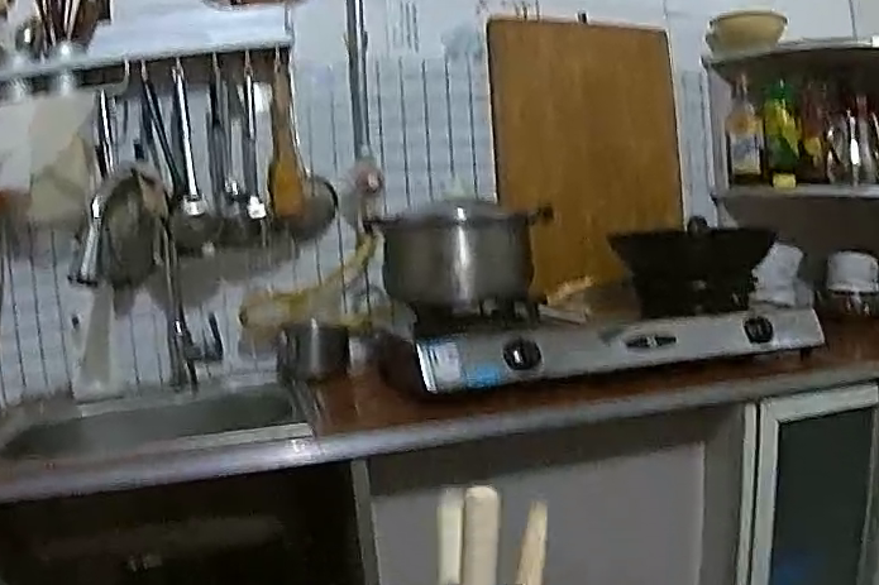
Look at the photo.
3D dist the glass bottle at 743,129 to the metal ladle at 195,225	1.20 m
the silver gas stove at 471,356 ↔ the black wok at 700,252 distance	0.48 m
